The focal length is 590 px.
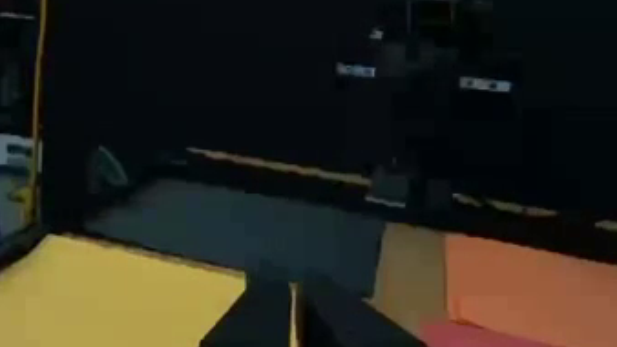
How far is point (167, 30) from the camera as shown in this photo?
96.9cm

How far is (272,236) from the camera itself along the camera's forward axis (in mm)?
678

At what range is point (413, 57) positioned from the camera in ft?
2.034

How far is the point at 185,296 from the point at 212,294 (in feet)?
0.083

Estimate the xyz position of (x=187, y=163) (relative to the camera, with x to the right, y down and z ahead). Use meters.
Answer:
(-0.183, -0.015, 0.868)

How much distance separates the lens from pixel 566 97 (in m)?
0.904

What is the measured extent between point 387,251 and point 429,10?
0.263m

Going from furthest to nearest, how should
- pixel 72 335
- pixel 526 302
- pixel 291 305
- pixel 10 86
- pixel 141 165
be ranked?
pixel 10 86
pixel 141 165
pixel 526 302
pixel 72 335
pixel 291 305

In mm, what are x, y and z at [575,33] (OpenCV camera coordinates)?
(372, -196, 889)

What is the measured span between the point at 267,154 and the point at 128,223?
1.159ft

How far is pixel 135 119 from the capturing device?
1.014 metres

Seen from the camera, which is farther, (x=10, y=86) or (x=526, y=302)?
(x=10, y=86)

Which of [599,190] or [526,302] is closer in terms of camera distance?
[526,302]

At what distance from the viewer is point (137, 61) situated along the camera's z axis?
3.259 feet

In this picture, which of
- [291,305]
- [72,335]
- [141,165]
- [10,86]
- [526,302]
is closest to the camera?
[291,305]

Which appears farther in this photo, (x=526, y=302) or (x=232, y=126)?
(x=232, y=126)

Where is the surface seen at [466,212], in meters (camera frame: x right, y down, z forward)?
(0.210, 0.054, 0.831)

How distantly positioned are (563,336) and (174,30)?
72.0cm

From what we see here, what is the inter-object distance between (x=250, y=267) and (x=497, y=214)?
1.309 ft

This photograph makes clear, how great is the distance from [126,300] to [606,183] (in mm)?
732

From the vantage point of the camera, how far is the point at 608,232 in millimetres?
837

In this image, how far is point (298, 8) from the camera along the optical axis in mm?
916

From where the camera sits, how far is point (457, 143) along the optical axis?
754mm
